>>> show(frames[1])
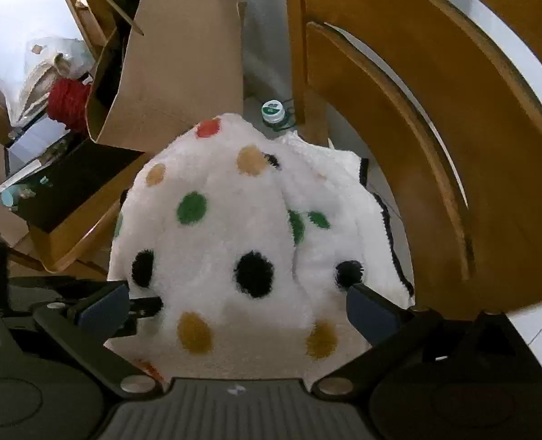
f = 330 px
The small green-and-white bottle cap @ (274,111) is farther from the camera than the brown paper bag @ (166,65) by 0.271m.
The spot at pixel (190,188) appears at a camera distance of 0.325m.
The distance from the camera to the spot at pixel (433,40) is 0.184m.
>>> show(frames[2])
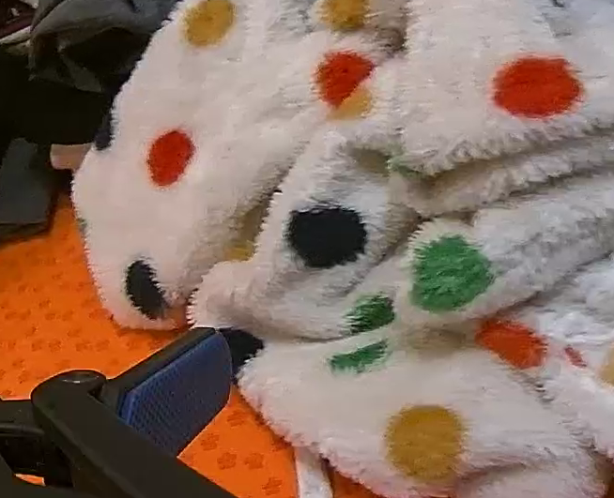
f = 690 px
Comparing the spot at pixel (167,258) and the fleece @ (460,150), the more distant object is the spot at pixel (167,258).
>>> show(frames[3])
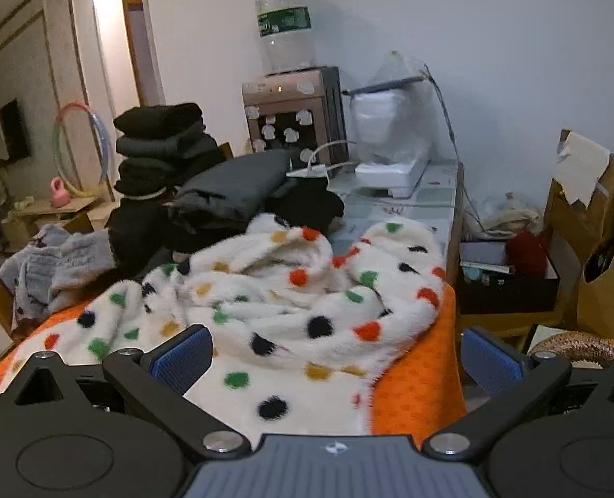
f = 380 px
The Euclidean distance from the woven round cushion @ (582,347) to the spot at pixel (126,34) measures 3.623m.
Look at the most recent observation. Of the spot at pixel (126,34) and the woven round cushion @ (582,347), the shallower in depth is the woven round cushion @ (582,347).
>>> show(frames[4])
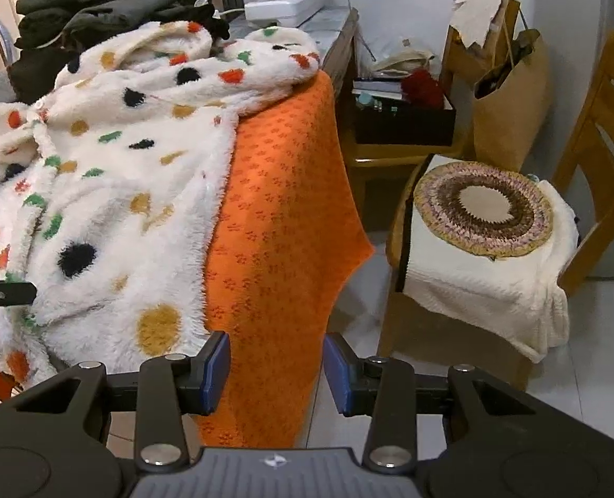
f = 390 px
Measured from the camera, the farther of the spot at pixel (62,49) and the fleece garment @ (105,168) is the spot at pixel (62,49).
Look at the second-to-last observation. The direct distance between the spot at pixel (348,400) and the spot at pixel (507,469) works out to 0.407m.
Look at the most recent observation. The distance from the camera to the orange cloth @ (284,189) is 0.423m.
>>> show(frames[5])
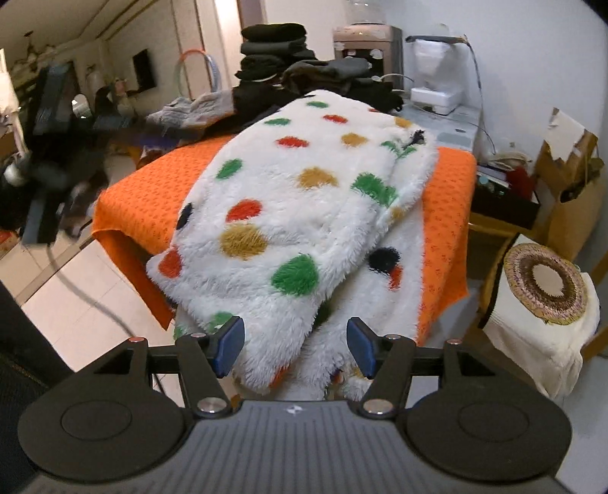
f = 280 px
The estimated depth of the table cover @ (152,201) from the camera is 0.530m.
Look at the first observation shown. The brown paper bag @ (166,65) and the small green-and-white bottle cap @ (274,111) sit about 0.307m from each other.
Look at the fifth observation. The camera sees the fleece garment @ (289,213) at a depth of 0.250m.
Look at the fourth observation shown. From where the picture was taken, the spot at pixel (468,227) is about 0.819m away.
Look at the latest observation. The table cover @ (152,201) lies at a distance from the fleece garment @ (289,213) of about 0.409m.
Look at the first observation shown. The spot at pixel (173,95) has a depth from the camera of 0.410m.
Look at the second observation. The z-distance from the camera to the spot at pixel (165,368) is 0.116m.
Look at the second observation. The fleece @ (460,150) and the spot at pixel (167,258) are 0.205m apart.
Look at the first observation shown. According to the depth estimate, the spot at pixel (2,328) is 0.060m from the camera.
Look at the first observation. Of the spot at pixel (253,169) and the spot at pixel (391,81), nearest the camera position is the spot at pixel (391,81).
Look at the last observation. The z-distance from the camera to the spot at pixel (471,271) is 1.137m.
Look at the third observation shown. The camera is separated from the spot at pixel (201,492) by 0.046m.
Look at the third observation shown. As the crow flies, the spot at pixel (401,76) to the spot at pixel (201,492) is 1.187m.
